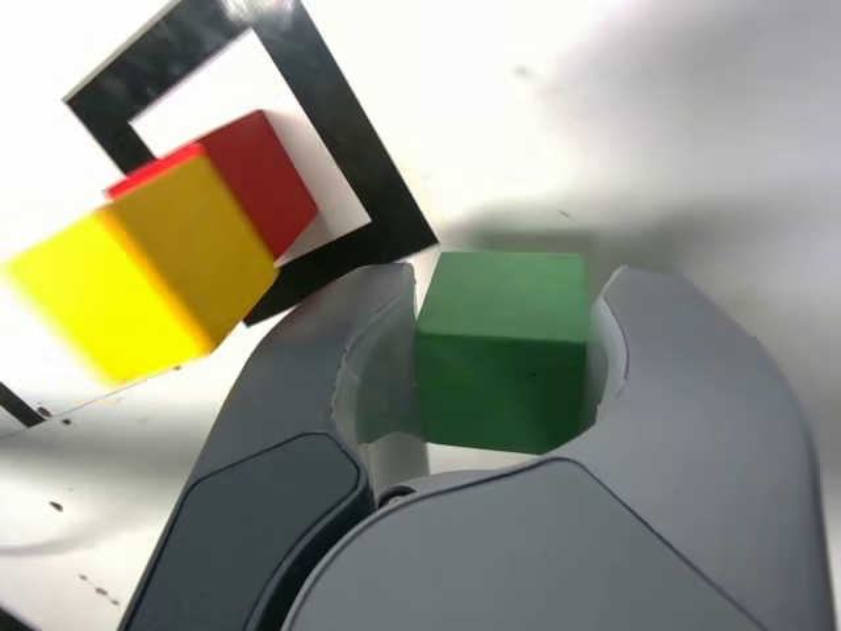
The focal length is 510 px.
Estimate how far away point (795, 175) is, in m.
0.149
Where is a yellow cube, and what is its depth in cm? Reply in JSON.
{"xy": [150, 279], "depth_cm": 11.3}
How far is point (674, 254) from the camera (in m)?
0.170
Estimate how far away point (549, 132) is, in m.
0.156
